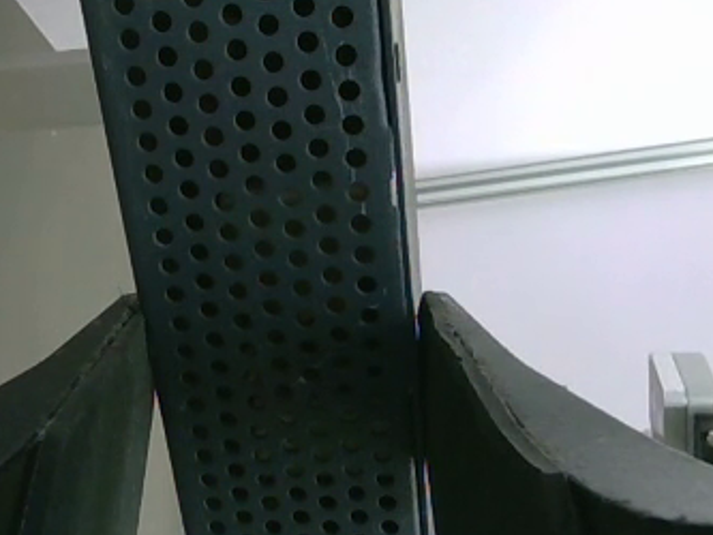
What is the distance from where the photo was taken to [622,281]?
1.082m

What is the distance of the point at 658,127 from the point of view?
1.060m

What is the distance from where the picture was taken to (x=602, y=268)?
108.7 cm

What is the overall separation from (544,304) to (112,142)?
0.989 meters

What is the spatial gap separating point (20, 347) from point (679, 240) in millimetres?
823

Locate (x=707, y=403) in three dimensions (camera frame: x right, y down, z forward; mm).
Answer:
(142, 55, 358)

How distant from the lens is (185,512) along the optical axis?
0.490ft

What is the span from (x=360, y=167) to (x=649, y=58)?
0.867 meters

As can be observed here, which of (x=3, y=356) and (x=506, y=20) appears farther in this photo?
(x=506, y=20)

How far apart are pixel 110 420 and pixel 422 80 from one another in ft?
2.675

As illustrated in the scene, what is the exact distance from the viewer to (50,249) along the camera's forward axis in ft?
2.259

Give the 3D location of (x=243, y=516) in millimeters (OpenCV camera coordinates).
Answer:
(-20, 44, 149)

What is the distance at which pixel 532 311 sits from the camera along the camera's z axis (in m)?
1.067

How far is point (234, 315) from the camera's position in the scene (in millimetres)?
132

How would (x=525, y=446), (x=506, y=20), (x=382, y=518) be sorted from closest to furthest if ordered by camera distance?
(x=525, y=446), (x=382, y=518), (x=506, y=20)

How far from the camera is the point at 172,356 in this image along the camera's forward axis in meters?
0.136

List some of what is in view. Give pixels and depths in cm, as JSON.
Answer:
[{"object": "switch", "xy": [247, 11], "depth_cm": 11.1}]

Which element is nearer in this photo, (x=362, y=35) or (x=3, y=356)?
(x=362, y=35)
